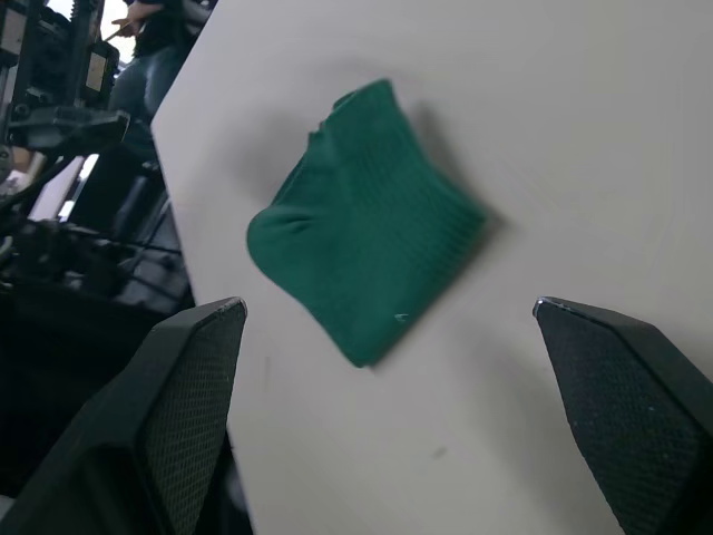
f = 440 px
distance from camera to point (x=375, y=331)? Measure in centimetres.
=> About 18.3 centimetres.
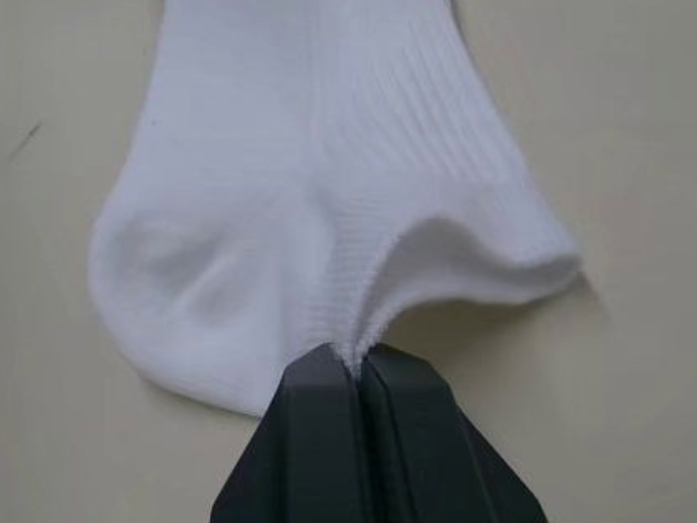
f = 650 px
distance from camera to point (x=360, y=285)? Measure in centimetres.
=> About 10.1 centimetres.
